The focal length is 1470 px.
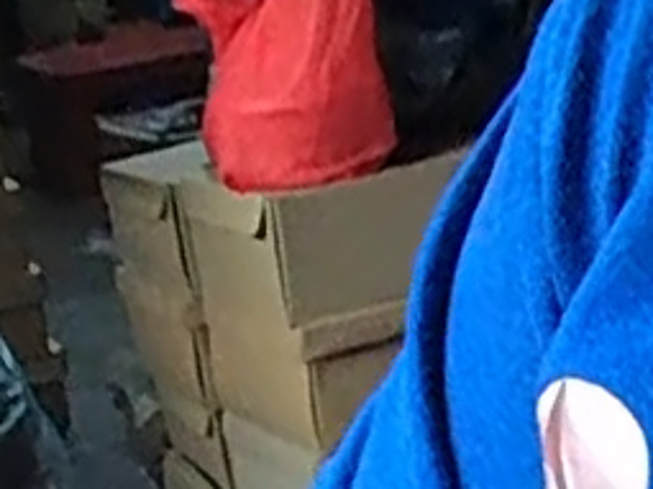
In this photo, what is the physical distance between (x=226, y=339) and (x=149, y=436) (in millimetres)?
356

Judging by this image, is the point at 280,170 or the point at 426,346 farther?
the point at 280,170

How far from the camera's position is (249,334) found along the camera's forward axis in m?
1.187

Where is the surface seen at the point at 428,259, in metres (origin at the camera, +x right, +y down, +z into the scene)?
(0.021, 0.003, 0.300)

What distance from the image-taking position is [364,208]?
1101 mm

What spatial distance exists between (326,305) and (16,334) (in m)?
0.985

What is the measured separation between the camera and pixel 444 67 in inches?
46.29

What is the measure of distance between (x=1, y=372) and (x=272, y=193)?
0.688 meters

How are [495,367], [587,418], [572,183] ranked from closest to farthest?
[587,418]
[572,183]
[495,367]

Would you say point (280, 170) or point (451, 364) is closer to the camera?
point (451, 364)

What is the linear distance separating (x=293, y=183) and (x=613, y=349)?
2.873 feet

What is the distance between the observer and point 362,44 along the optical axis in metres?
1.104

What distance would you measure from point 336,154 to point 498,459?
0.820m

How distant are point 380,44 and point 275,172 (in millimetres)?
133

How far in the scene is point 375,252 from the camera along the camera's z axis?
1.113 m

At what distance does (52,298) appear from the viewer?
217.6 centimetres

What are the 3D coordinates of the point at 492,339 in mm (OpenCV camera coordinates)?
(31, 18, 274)

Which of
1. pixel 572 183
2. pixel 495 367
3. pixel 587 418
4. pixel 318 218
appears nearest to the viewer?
pixel 587 418

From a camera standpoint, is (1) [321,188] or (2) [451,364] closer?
(2) [451,364]

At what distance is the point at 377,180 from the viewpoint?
1.107 m

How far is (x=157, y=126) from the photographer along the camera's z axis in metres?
2.881

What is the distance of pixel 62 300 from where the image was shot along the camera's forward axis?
2.210 m

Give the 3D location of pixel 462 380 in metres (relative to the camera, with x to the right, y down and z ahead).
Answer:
(0.026, 0.026, 0.284)
